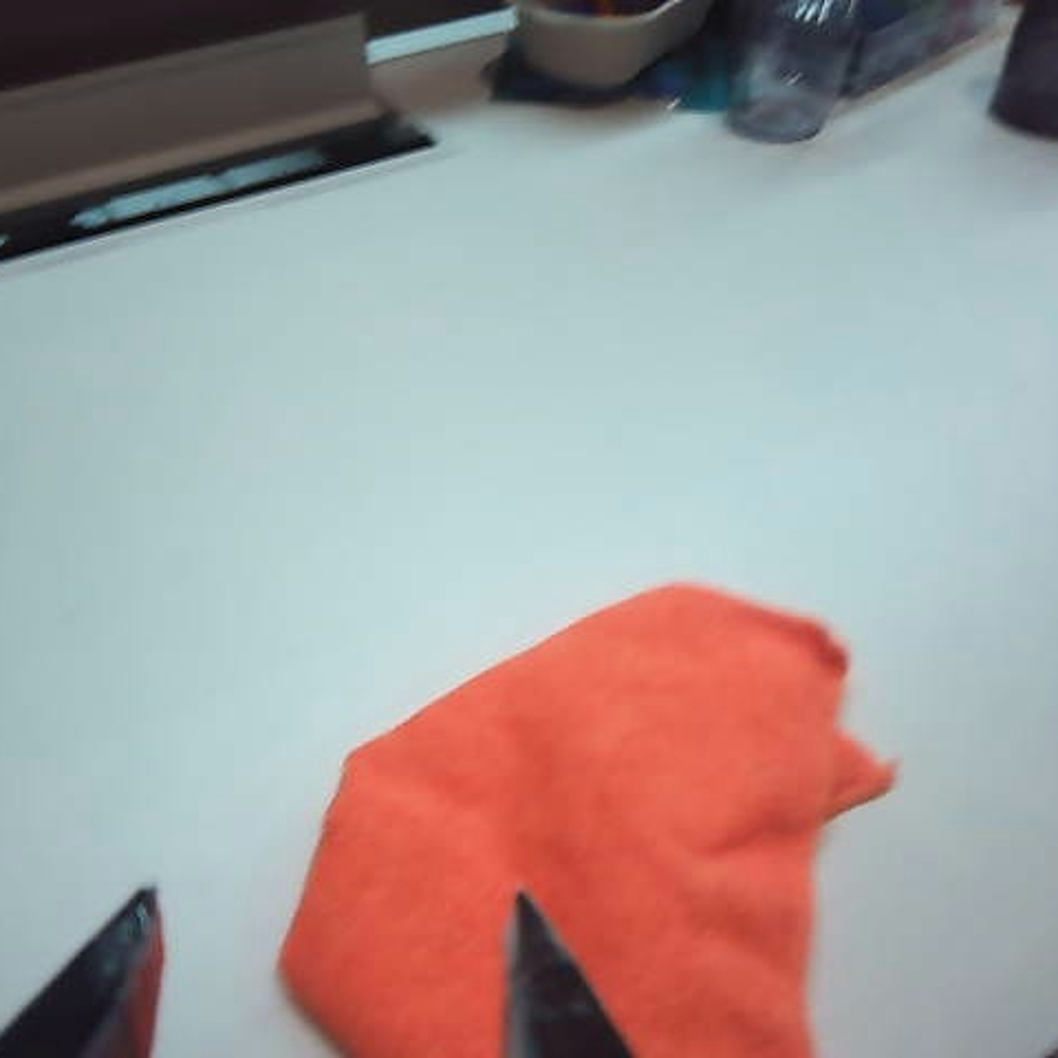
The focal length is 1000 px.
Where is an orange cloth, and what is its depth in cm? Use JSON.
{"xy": [631, 836], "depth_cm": 28.9}
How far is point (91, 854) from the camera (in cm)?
31.5
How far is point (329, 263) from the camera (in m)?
0.553
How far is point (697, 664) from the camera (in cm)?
34.1
